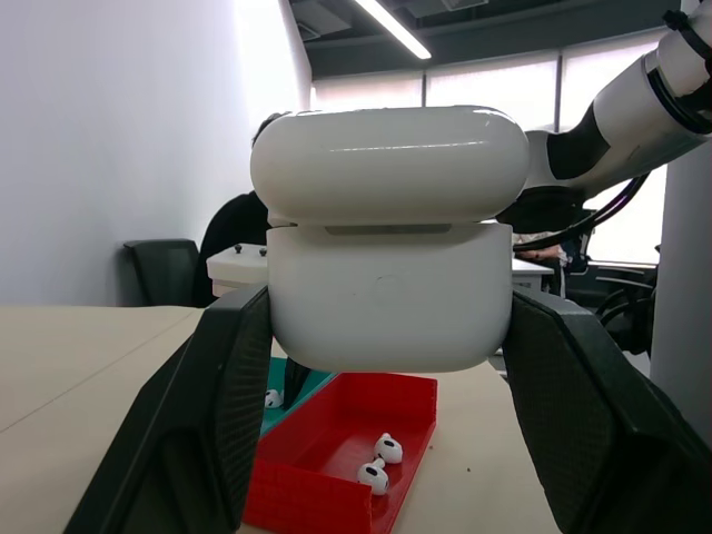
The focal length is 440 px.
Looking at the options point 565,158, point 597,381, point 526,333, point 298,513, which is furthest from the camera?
point 565,158

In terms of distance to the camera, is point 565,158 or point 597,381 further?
point 565,158

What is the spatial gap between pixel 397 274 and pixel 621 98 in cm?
29.3

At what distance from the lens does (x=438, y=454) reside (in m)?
0.345

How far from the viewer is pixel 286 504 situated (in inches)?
8.63

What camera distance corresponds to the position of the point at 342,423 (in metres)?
0.361

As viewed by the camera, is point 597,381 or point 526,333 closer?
point 597,381

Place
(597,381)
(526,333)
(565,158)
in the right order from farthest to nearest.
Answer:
1. (565,158)
2. (526,333)
3. (597,381)

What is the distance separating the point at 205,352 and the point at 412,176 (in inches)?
1.74

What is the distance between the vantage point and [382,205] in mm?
79

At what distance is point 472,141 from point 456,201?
0.034 feet

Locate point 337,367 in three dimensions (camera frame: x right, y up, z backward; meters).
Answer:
(-0.004, -0.020, -0.090)

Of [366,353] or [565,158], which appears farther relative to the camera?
[565,158]

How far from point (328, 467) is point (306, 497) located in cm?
9.0

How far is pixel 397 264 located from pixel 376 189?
1.7cm

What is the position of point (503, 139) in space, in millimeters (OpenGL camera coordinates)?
(25, 22, -74)

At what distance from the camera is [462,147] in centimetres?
7.4

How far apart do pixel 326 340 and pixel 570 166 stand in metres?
0.306

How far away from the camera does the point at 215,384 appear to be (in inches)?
2.47

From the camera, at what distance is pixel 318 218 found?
8.2 cm

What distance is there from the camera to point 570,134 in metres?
0.329

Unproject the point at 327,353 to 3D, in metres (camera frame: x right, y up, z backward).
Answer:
(-0.006, -0.017, -0.088)

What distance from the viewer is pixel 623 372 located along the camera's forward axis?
0.202 feet
